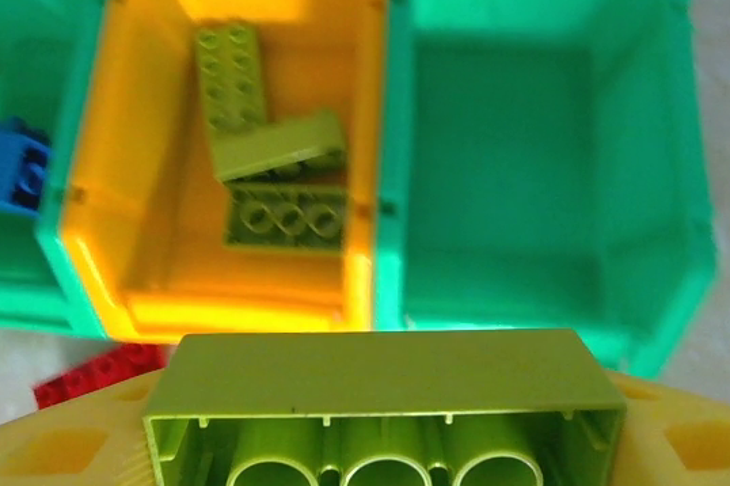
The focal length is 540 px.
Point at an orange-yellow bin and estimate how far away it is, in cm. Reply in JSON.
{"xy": [155, 137], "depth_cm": 25.3}
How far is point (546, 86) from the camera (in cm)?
28.6
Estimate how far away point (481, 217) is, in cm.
27.1
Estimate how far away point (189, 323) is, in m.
0.233
